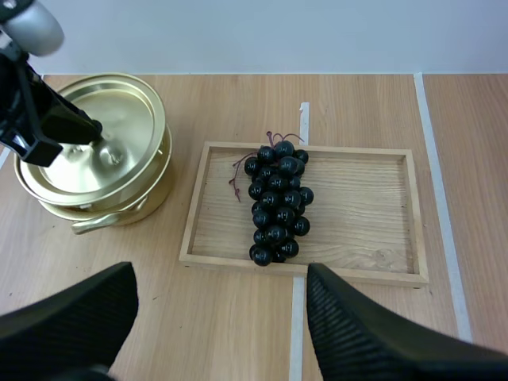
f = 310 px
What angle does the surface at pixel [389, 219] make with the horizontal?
0 deg
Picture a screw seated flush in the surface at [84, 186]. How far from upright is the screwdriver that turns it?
5 deg
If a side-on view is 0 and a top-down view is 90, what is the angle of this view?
63 deg
